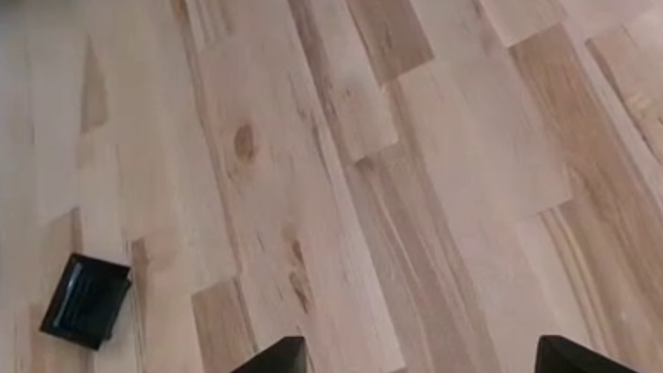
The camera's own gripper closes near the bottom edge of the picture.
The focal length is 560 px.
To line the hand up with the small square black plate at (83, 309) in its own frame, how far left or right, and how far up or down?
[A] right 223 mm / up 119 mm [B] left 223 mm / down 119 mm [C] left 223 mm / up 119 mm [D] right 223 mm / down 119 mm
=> [B]
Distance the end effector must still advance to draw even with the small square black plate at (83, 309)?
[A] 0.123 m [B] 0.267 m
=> [B]
